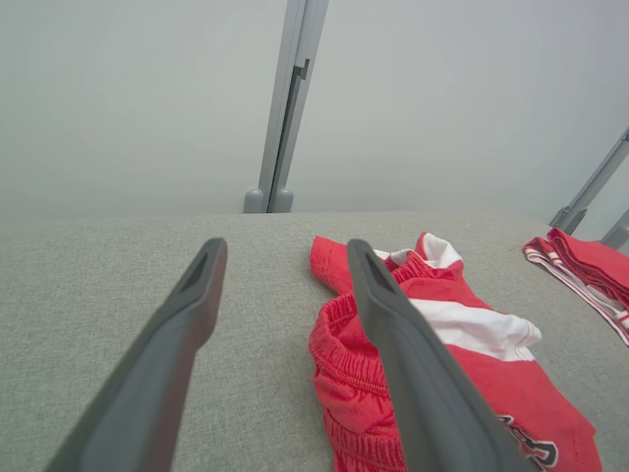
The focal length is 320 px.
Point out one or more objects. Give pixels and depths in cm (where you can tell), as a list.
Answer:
- printed number [534,453]
- ribbed waistband [338,357]: 18.5 cm

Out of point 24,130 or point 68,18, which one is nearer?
point 68,18

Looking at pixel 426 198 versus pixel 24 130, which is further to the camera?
pixel 426 198

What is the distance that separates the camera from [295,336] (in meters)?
0.250

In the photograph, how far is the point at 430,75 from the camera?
0.658 metres

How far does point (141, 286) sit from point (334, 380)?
0.583ft

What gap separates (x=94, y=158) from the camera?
20.80 inches

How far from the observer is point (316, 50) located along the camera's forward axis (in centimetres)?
55.7

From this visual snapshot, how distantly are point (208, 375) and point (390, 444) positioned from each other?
0.119m

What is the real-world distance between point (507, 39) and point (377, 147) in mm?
341

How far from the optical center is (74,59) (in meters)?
0.436

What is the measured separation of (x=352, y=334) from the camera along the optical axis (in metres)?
0.193

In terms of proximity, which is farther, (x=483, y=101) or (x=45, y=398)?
(x=483, y=101)

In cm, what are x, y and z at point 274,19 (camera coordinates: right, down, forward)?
(-6.5, -35.0, 50.0)

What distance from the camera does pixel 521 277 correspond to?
394mm

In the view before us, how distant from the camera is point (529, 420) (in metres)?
0.184

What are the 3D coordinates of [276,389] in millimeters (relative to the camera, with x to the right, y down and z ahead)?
(-26, 102, 213)

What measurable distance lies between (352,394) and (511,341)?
0.123m
